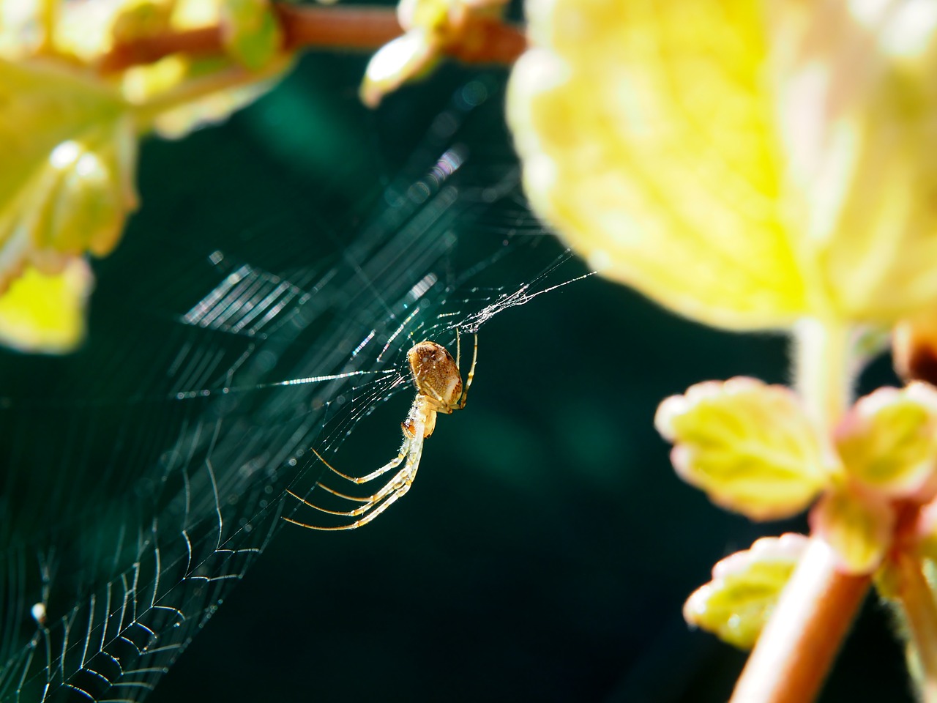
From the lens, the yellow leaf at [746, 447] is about 0.091 m away.
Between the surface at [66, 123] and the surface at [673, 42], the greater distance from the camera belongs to the surface at [66, 123].
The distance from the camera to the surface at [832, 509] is 0.090 m.
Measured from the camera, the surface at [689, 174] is 0.088 m away.
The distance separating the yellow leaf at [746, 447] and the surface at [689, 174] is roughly 0.020 m.
